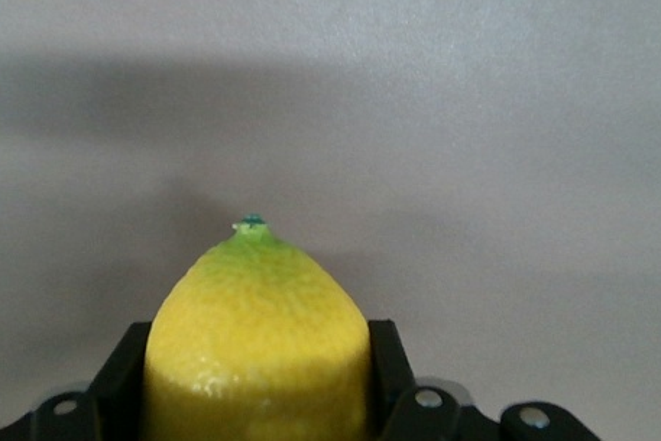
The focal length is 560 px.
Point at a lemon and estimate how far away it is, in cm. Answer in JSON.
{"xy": [256, 375], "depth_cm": 11.4}
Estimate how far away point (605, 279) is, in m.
0.22
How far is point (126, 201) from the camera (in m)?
0.21
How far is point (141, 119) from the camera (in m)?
0.20
